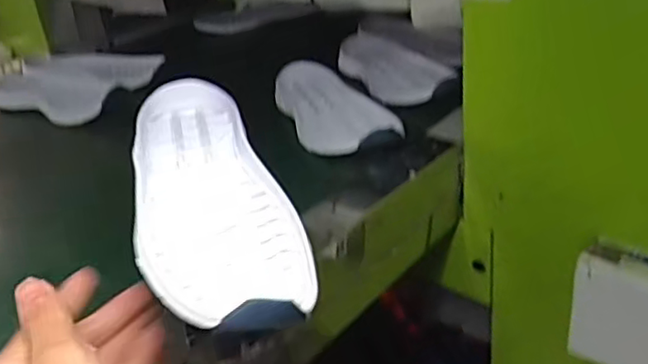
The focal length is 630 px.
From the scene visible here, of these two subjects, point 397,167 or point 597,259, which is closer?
point 597,259

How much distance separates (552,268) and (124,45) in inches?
30.28

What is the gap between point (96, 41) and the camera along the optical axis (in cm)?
101.3

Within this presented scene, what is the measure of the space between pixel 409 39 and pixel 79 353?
0.66 meters

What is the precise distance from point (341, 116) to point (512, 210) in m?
0.19

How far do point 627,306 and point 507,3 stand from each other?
0.791 feet

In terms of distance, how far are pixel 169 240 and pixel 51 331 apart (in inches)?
2.99

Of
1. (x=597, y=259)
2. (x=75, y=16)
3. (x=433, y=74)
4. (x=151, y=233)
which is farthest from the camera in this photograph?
(x=75, y=16)

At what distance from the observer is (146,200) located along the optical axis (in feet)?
1.17

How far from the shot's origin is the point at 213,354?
79.5cm

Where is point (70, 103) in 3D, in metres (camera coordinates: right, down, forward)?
(-0.306, -0.094, 0.765)

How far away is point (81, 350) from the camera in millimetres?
268

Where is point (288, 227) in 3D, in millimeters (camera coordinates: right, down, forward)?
(-19, 25, 348)

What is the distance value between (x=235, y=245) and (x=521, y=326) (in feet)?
1.25

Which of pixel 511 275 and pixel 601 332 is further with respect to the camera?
pixel 511 275

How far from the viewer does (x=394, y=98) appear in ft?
2.20

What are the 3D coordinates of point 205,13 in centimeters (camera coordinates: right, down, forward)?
(-18.6, -26.4, 99.6)

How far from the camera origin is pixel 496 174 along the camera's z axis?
54.8 cm

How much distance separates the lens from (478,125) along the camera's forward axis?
542 mm

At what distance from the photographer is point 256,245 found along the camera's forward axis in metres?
0.34

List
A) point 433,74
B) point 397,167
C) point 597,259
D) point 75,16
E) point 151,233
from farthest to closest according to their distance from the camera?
point 75,16
point 433,74
point 397,167
point 597,259
point 151,233

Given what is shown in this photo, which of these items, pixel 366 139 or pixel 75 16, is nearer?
pixel 366 139

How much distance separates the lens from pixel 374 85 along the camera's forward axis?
71.3 cm
